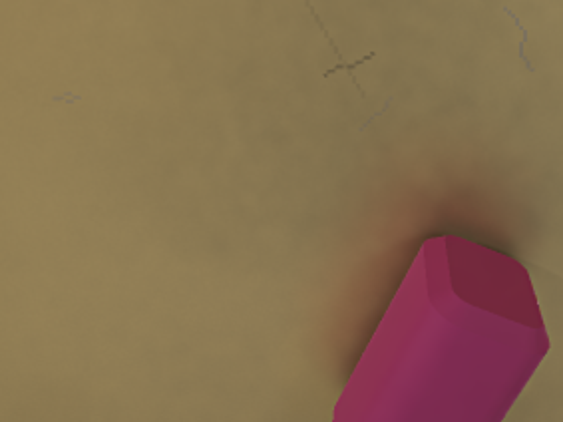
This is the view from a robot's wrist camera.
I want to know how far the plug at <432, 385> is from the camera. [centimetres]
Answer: 13.7
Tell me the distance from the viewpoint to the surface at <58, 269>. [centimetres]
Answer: 16.7
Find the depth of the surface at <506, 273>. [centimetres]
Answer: 14.6
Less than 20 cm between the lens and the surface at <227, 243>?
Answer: yes
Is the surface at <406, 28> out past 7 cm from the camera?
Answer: yes
